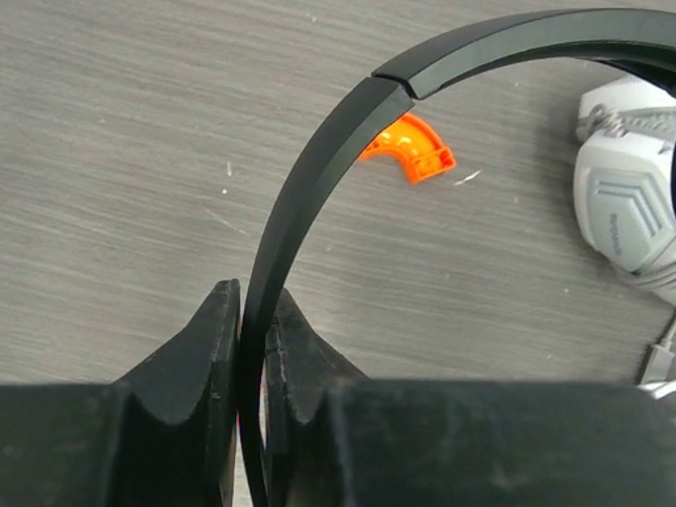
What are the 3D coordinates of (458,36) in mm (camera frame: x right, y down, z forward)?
(22, -41, 109)

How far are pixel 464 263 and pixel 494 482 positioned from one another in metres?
0.423

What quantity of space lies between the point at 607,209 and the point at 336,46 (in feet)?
0.758

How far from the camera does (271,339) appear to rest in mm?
110

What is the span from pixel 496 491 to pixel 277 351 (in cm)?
7.2

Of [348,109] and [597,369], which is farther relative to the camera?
[597,369]

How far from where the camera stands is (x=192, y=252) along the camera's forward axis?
397mm

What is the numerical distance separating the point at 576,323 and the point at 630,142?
0.467ft

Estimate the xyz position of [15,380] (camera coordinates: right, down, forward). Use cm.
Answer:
(-21.5, 8.5, 35.4)

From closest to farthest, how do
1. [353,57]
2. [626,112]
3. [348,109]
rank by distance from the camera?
[348,109] < [626,112] < [353,57]

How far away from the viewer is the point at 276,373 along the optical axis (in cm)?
9.2

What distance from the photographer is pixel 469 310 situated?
44.2cm

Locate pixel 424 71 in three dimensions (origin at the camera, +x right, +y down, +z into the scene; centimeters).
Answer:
(1.5, -3.3, 10.5)

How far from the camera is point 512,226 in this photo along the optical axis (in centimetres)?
46.2

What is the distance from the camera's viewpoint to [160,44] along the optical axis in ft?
1.366

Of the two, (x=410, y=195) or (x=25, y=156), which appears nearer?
(x=25, y=156)

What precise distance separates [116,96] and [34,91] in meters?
0.060

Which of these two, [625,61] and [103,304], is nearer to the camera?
[625,61]

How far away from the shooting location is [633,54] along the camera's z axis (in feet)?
0.376

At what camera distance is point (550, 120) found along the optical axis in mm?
487

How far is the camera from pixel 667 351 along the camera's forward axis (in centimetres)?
47.1

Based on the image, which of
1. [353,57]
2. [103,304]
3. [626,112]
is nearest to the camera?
[103,304]

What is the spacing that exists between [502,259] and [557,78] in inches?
6.55
